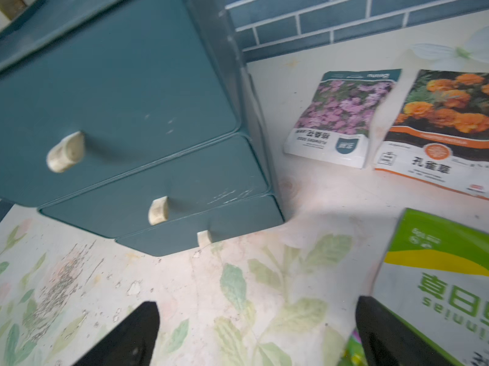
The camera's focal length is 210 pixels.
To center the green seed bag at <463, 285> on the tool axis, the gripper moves 0.183 metres right and 0.061 metres down.
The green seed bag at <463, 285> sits 0.203 metres from the gripper's fingertips.
